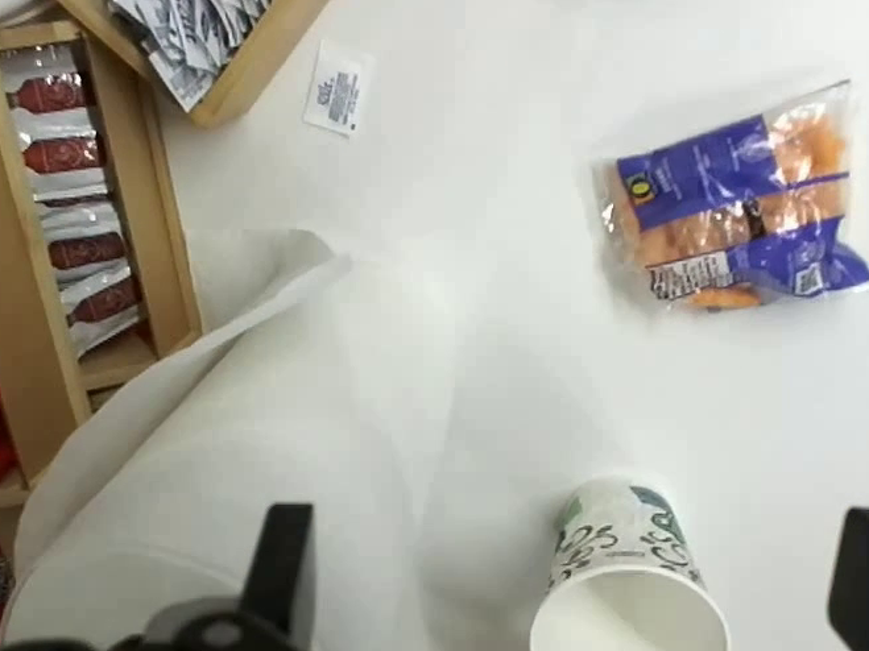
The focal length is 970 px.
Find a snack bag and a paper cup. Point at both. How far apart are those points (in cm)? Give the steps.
Snack bag: pixel (724, 200), depth ≈ 42.4 cm
Paper cup: pixel (629, 626), depth ≈ 50.6 cm
Difference across the image ≈ 20.3 cm
Depth difference = 50.6 − 42.4 = 8.2 cm
Distance = √(difference across the image² + depth difference²) = √(20.3² + 8.2²) = 21.9 cm
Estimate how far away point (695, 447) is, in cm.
50.7
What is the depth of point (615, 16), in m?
0.428
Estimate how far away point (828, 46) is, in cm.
41.9
